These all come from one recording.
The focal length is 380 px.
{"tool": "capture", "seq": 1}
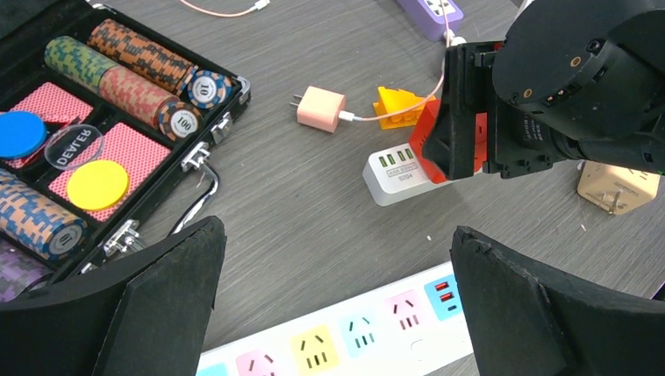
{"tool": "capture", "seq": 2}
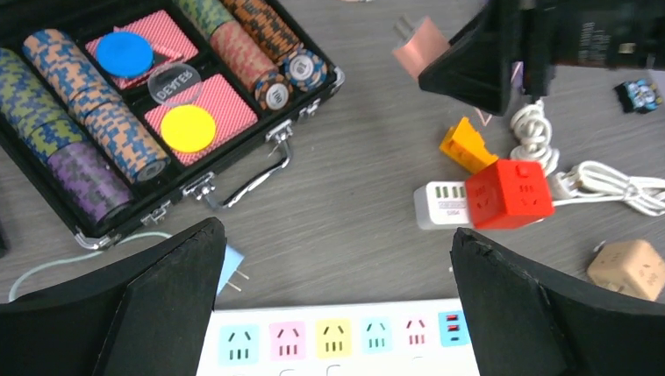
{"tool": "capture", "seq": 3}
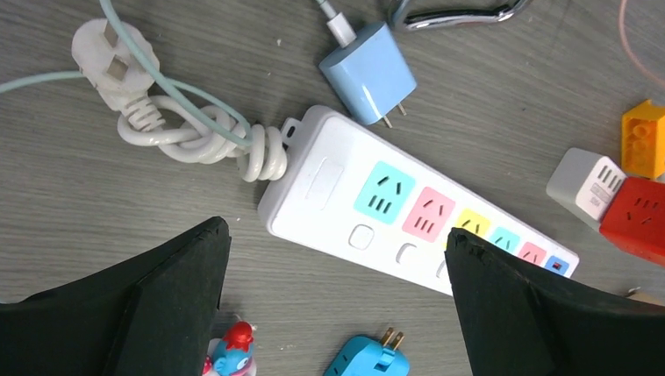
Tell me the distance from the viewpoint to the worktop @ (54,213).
7.8 inches.

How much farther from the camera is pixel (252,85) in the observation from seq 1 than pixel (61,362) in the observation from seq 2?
15.2 inches.

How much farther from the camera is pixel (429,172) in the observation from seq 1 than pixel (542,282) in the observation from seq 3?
11.4 inches.

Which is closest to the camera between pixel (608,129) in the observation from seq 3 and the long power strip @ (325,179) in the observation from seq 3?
The long power strip @ (325,179) in the observation from seq 3.

